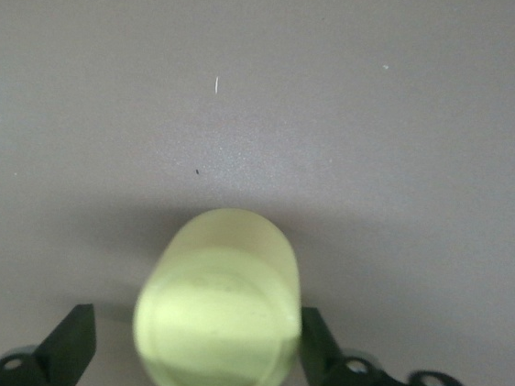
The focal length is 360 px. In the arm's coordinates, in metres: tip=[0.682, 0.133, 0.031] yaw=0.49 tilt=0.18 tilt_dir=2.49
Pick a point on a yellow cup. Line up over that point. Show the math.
Yellow cup: at (218, 319)
Where the gripper would land: (200, 316)
Offset right in the image ~ 0.012 m
Offset up in the image ~ 0.014 m
Image right, in the arm's axes = (cos(yaw), sin(yaw)) = (cos(0.49), sin(0.49)) = (0.882, 0.471)
Image up, in the arm's axes = (-sin(yaw), cos(yaw)) = (-0.471, 0.882)
Move = offset right * image right + offset up * image up = 0.012 * (0.882, 0.471) + 0.014 * (-0.471, 0.882) = (0.004, 0.018) m
Target = tip + move = (0.682, 0.133) + (0.004, 0.018) = (0.686, 0.151) m
Length of the move = sqrt(0.004**2 + 0.018**2) = 0.018 m
Already lined up (within 0.02 m)? 0.018 < 0.02, so yes
